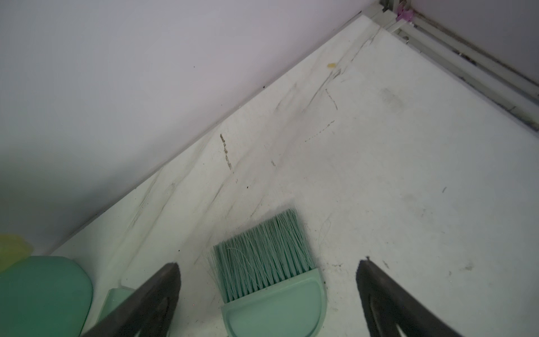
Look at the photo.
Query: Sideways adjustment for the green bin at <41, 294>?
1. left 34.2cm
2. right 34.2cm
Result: 1. left 34.2cm
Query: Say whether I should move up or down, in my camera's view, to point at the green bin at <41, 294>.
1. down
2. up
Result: 1. down
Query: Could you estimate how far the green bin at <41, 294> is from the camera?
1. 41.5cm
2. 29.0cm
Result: 2. 29.0cm
